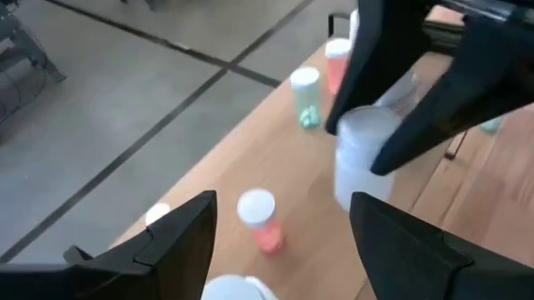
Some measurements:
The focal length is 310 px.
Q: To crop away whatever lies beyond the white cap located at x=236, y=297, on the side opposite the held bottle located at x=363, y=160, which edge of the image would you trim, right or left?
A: left
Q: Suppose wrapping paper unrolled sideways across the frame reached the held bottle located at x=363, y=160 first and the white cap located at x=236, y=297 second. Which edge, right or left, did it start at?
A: right
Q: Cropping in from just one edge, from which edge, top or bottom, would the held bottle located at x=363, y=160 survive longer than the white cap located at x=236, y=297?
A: bottom
